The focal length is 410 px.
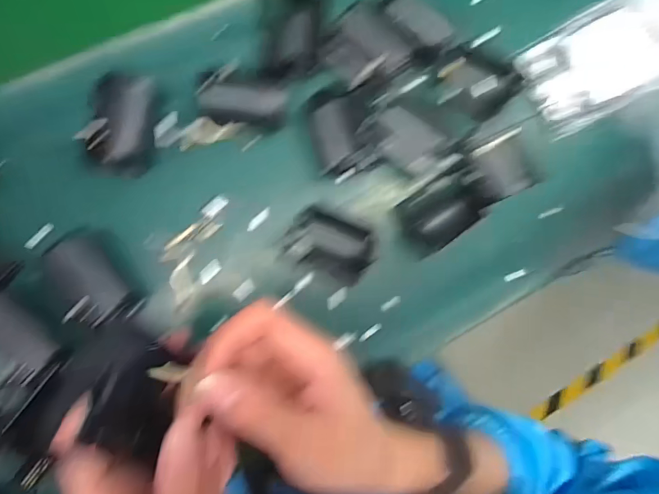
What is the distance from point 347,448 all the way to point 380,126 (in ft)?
0.836

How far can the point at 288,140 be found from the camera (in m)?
0.357

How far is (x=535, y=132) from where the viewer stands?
1.328 feet

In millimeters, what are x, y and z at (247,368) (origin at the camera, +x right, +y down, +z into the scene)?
(-44, 65, 220)

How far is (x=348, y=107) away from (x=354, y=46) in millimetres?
49

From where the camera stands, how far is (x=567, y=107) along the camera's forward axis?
400 mm

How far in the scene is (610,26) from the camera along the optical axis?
39.0 cm

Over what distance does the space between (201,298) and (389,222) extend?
17.8 cm

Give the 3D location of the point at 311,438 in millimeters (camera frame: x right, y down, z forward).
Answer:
(-9, 95, 205)

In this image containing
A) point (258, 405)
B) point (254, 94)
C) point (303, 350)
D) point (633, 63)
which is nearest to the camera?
point (258, 405)

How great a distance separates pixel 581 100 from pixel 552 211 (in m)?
0.110

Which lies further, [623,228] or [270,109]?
[623,228]

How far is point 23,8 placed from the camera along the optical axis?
59.1 cm

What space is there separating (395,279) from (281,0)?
263mm

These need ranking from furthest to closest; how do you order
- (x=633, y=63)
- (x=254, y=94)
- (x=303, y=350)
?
(x=633, y=63), (x=254, y=94), (x=303, y=350)

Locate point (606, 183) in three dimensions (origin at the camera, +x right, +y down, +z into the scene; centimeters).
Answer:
(27.0, -6.2, 40.2)

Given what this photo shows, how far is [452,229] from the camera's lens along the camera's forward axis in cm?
36.7

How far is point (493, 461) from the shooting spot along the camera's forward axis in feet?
1.015

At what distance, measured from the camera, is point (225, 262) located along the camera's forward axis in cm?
35.3

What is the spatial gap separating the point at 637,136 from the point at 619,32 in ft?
0.323

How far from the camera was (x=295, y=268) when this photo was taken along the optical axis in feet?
1.176

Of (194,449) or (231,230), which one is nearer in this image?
(194,449)

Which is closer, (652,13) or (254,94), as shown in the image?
(254,94)
